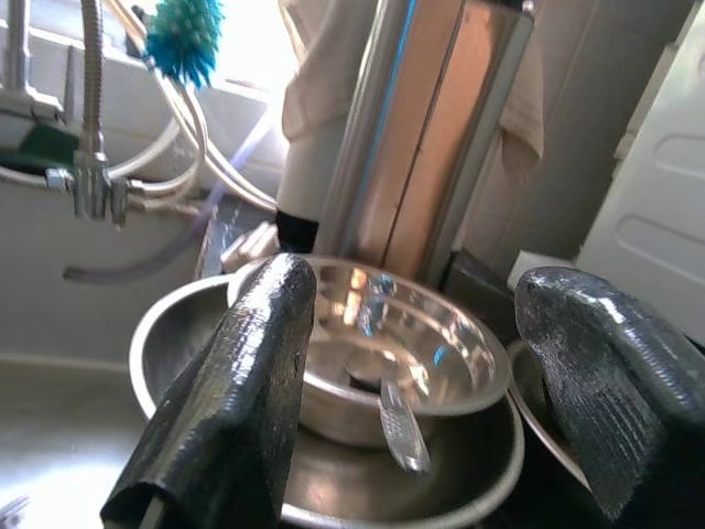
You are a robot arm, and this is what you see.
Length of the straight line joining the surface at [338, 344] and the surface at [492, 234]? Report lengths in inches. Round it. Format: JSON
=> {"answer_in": 18}
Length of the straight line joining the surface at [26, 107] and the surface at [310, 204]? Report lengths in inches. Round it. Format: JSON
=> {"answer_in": 12}
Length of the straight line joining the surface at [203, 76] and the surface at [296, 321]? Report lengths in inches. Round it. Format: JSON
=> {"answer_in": 14}
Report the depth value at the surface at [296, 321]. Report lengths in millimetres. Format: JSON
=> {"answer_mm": 77}
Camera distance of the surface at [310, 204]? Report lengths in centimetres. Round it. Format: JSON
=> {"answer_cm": 45}
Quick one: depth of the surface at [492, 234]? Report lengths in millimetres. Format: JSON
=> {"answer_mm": 658}
